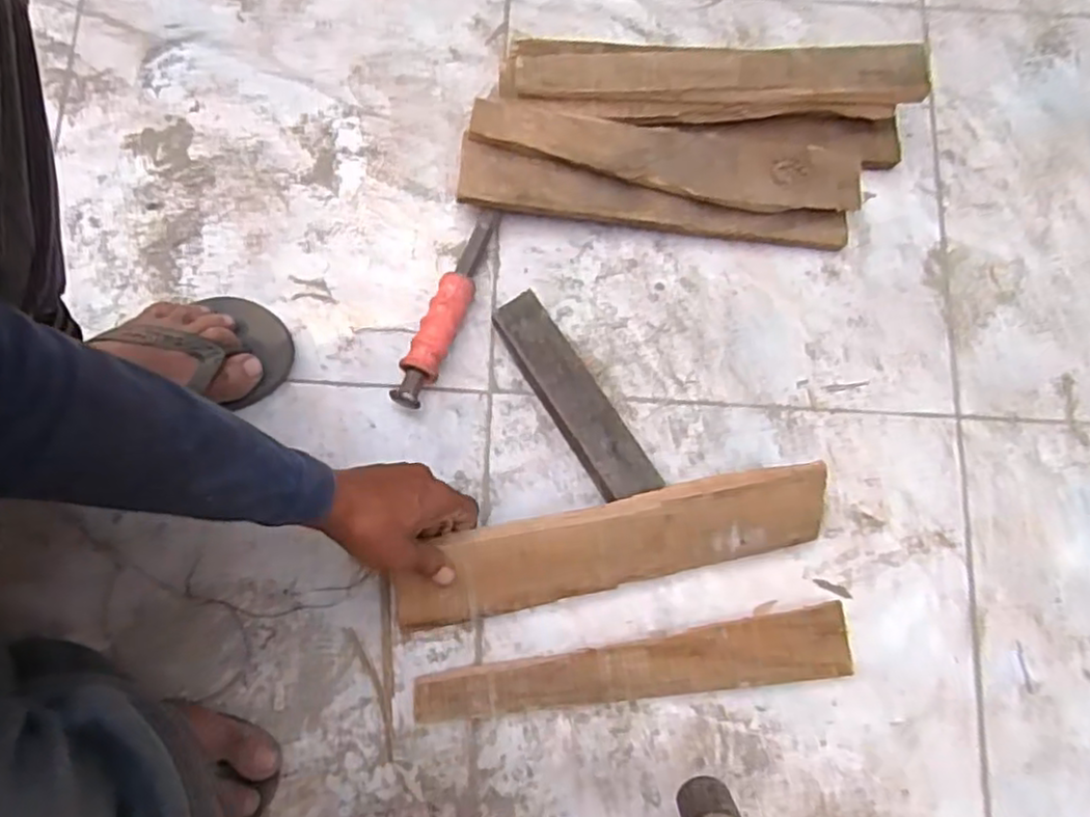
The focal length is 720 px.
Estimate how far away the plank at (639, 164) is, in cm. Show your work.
Edge pixels: (469, 132), (860, 191)
Actual span ≈ 33.7 cm
Apparent span = √((860 - 469)² + (191 - 132)²) = 395 px
Distance from the camera = focal length × actual span / apparent span = 720 × 33.7 / 395 = 61.4 cm
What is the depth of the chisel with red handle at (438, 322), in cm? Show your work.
Edge pixels: (494, 211), (400, 406)
Actual span ≈ 18.3 cm
Apparent span = √((494 - 400)² + (406 - 211)²) = 216 px
Distance from the camera = focal length × actual span / apparent span = 720 × 18.3 / 216 = 61.0 cm
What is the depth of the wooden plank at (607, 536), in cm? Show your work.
Edge pixels: (393, 593), (824, 496)
Actual span ≈ 34.2 cm
Apparent span = √((824 - 393)² + (593 - 496)²) = 442 px
Distance from the camera = focal length × actual span / apparent span = 720 × 34.2 / 442 = 55.7 cm
